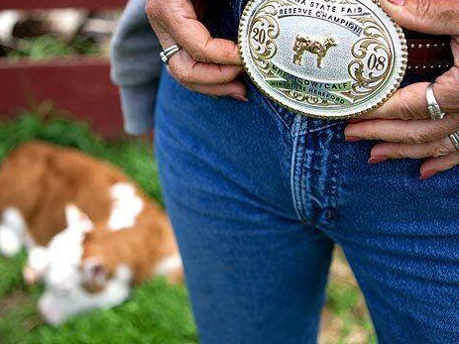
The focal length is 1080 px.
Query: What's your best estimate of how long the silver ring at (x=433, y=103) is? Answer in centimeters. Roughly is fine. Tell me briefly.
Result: around 2 cm
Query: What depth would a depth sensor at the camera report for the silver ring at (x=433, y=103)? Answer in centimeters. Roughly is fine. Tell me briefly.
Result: The silver ring at (x=433, y=103) sits about 65 cm away.
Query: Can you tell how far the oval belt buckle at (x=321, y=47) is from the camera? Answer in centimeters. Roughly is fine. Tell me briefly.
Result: It's 67 cm away.
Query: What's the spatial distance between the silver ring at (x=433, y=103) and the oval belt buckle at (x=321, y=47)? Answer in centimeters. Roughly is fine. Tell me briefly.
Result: The distance is about 8 cm.
